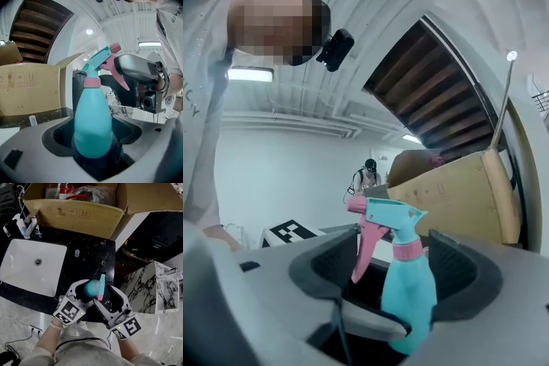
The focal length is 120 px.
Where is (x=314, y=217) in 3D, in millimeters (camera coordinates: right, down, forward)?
(-999, 662, 2332)

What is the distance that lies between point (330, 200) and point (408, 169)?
2.141m

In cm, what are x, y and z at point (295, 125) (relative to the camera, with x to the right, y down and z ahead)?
(-147.3, -110.8, 223.9)

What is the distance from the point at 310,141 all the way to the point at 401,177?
2452mm

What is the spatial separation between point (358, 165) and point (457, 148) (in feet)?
7.225

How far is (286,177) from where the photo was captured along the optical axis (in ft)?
7.285

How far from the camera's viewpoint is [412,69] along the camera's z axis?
115.3 centimetres

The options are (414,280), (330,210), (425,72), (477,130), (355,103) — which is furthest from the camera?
(330,210)

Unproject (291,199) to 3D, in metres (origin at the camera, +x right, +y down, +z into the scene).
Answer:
(-1.405, 0.319, 2.203)

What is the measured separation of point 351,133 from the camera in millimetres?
2711

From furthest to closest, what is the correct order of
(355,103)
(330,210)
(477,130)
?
(330,210) > (355,103) > (477,130)

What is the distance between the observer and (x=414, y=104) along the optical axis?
61.49 inches

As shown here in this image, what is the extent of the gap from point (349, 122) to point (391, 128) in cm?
100.5

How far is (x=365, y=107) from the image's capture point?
219.7 cm

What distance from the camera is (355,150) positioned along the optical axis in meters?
2.927

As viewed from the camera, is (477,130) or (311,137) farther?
(311,137)

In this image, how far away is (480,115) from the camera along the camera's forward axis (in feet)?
3.678

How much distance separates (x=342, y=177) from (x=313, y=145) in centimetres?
93.0

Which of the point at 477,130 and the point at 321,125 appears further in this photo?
the point at 321,125

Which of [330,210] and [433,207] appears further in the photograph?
[330,210]

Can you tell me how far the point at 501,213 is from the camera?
20.2cm

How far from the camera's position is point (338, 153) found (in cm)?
273.2

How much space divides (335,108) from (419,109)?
1434 millimetres
